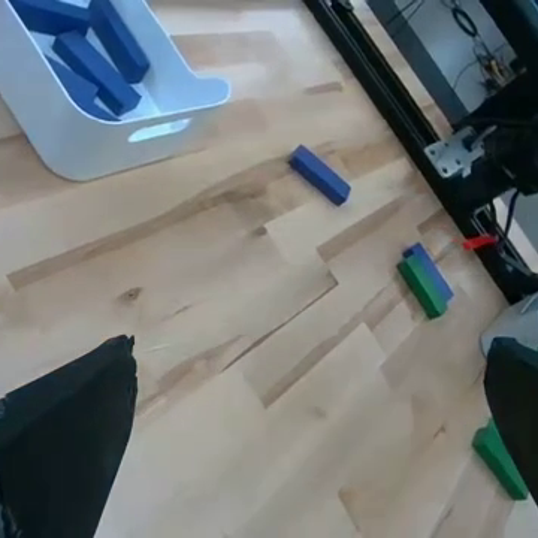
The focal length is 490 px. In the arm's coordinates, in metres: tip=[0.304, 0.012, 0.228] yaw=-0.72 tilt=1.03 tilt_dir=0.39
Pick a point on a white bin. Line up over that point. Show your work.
White bin: at (88, 148)
Going straight down, the gripper lands at: (44, 475)
Error right in the image ≈ -0.028 m (as if seen from straight overhead; perspective puts the point's pixel right of the landing spot)
Error up in the image ≈ 0.197 m
Image right, in the arm's axes = (cos(yaw), sin(yaw)) = (cos(-0.72), sin(-0.72)) = (0.752, -0.659)
Image up, in the arm's axes = (-sin(yaw), cos(yaw)) = (0.659, 0.752)
Move = error right × image right + error up × image up = -0.028 × (0.752, -0.659) + 0.197 × (0.659, 0.752) = (0.109, 0.167) m
Goal = tip + move = (0.304, 0.012) + (0.109, 0.167) = (0.413, 0.179) m
Distance to move = √(0.109² + 0.167²) = 0.199 m
Lined up before moving (within 0.02 m)? 0.199 ≥ 0.02, so no
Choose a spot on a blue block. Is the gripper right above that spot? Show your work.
Blue block: at (307, 165)
Going straight down, the gripper lands at: (44, 475)
Error right in the image ≈ 0.188 m
Error up in the image ≈ 0.319 m
Image right, in the arm's axes = (cos(yaw), sin(yaw)) = (cos(-0.72), sin(-0.72)) = (0.752, -0.659)
Image up, in the arm's axes = (-sin(yaw), cos(yaw)) = (0.659, 0.752)
Move = error right × image right + error up × image up = 0.188 × (0.752, -0.659) + 0.319 × (0.659, 0.752) = (0.352, 0.116) m
Goal = tip + move = (0.304, 0.012) + (0.352, 0.116) = (0.656, 0.128) m
Distance to move = √(0.352² + 0.116²) = 0.371 m
Lined up (within 0.02 m)? 0.371 ≥ 0.02, so no
